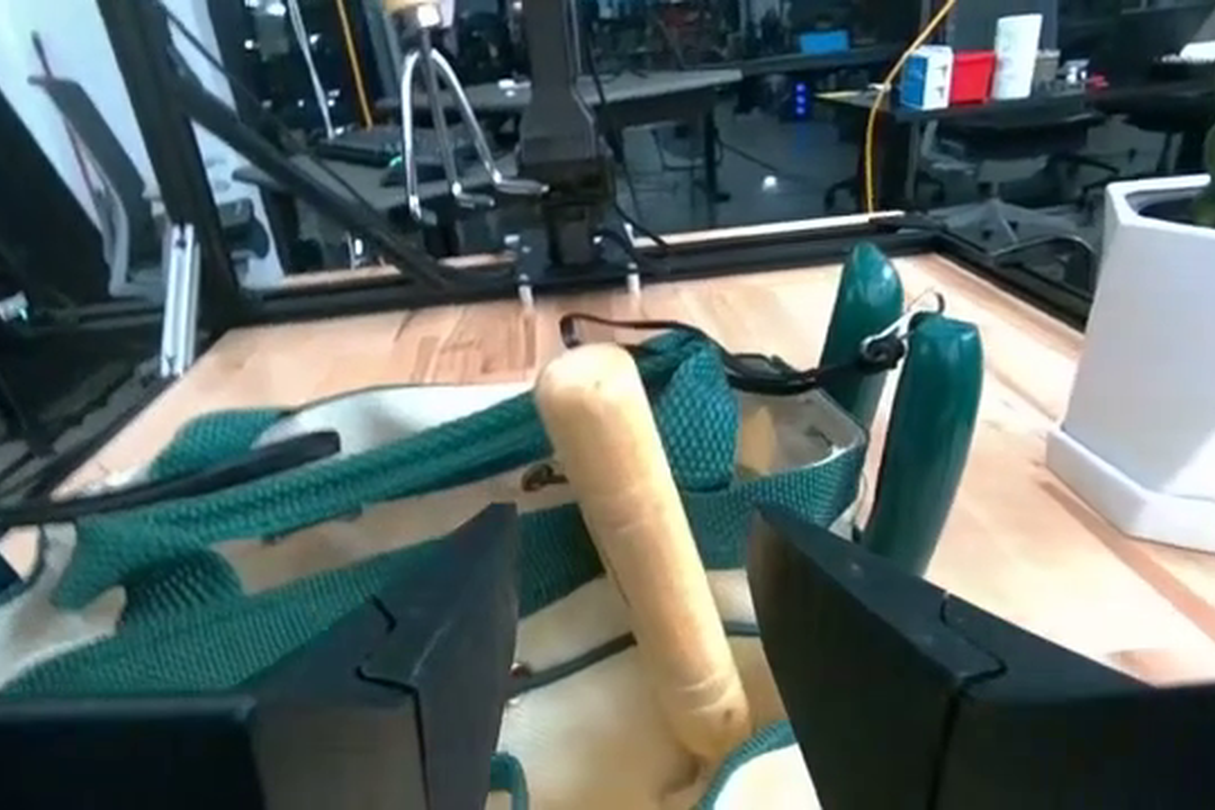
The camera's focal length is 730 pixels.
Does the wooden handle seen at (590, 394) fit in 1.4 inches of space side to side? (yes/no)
yes
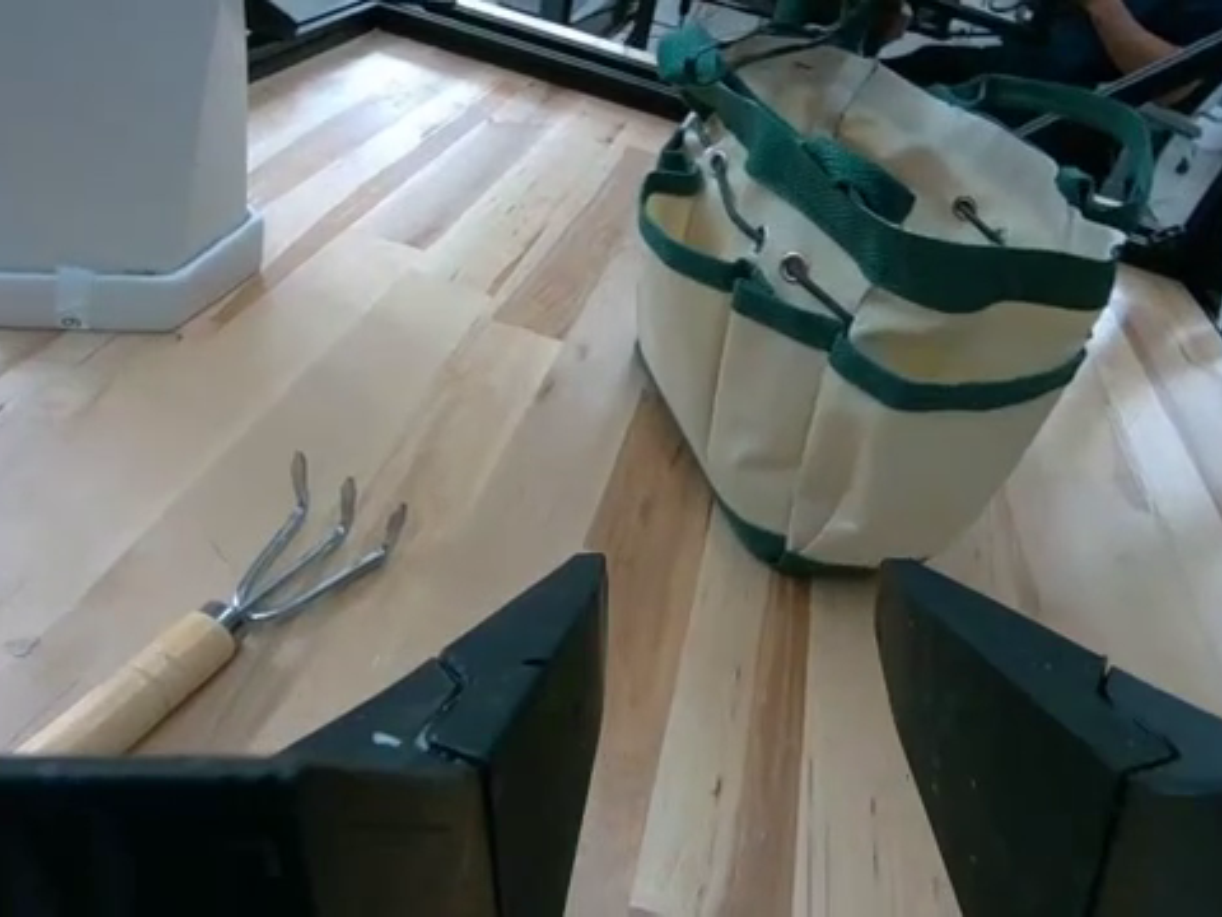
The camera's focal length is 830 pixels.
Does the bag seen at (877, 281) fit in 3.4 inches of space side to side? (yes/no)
no
